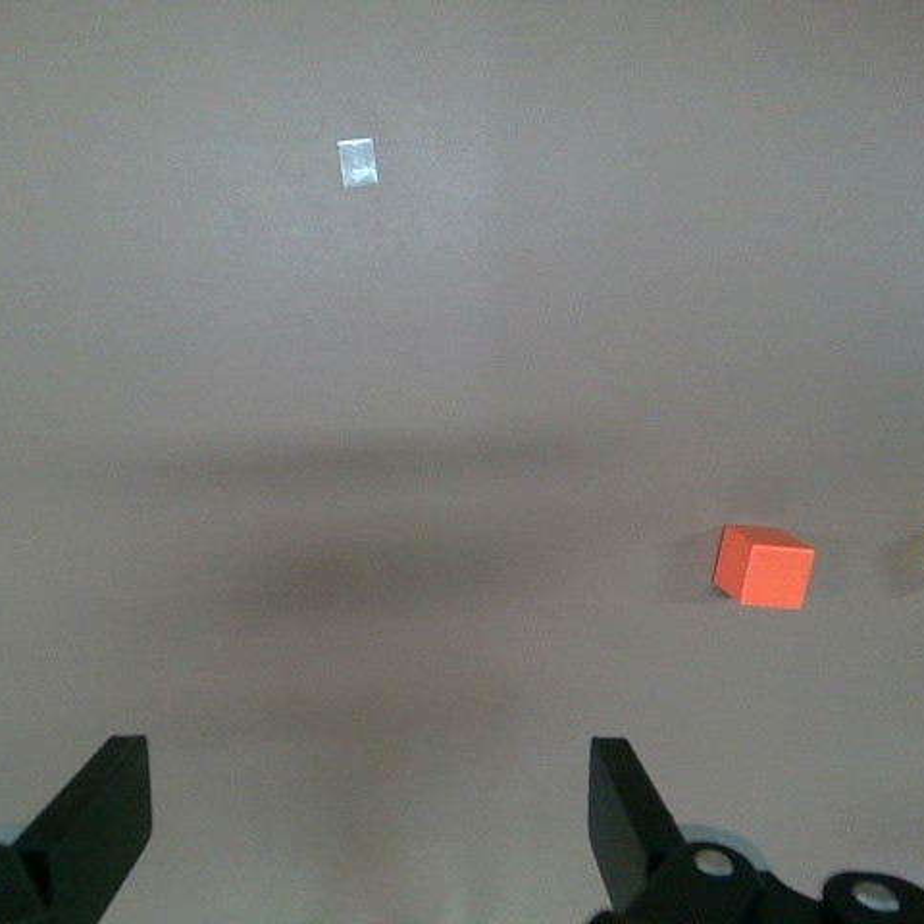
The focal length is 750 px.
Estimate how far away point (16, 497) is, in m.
0.549
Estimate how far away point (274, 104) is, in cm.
50.0
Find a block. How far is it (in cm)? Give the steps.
Pixel: (763, 568)
Edges: (756, 605), (772, 528)
Span in pixels = √((772 − 756)² + (605 − 528)²) = 79 px
Actual span ≈ 6.3 cm
Distance = focal length × actual span / span in pixels = 750 × 6.3 / 79 = 59.8 cm
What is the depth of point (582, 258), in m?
0.537
